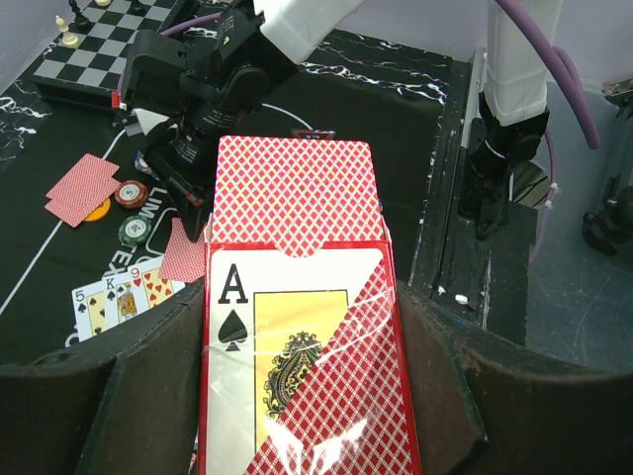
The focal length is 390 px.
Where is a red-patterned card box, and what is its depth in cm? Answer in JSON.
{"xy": [315, 405], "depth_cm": 11.4}
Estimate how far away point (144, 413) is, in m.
0.03
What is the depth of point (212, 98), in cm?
36.8
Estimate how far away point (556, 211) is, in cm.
58.4
